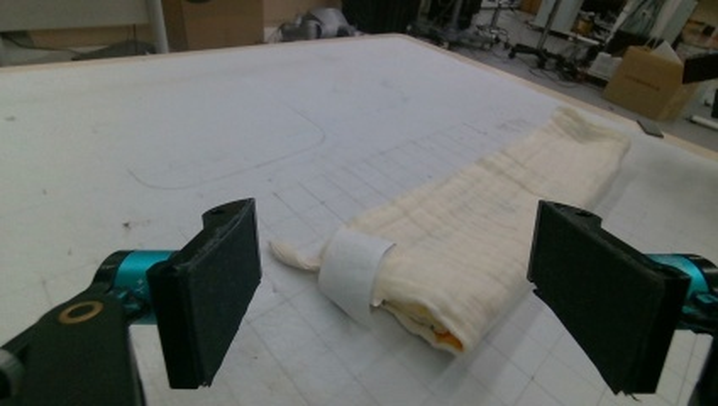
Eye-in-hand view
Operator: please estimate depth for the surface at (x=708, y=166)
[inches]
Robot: Roughly 14.4in.
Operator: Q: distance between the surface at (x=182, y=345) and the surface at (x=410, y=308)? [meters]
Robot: Roughly 0.109m.
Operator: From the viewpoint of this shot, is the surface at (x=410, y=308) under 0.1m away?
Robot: No.
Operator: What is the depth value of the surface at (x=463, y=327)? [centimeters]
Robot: Roughly 14.5cm.
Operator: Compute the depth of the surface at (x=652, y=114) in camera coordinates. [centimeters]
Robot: Roughly 250.5cm.
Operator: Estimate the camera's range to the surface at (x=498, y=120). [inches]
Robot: Roughly 14.9in.
